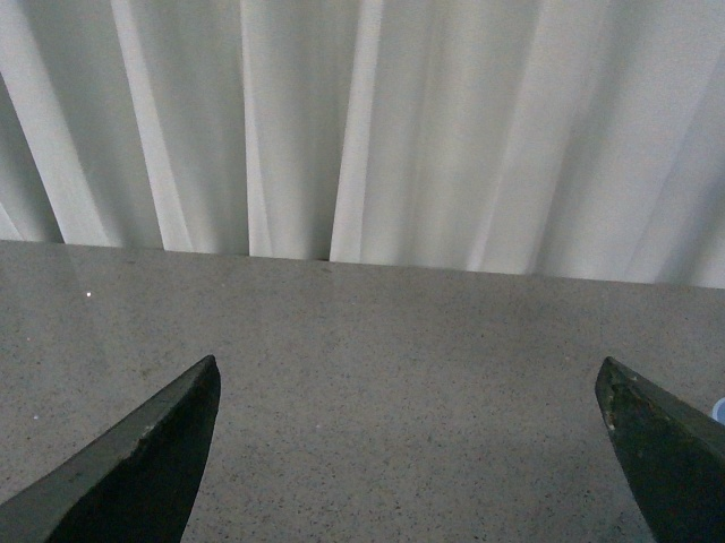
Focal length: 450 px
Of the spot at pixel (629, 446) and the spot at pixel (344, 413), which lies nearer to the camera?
the spot at pixel (629, 446)
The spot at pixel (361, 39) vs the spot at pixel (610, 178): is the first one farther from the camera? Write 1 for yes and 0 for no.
0
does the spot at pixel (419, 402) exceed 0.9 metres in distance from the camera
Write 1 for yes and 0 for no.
0
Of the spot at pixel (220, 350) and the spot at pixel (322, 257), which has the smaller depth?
the spot at pixel (220, 350)
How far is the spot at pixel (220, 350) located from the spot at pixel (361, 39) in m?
0.370 metres
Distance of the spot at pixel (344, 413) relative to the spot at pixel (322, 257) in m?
0.320 metres
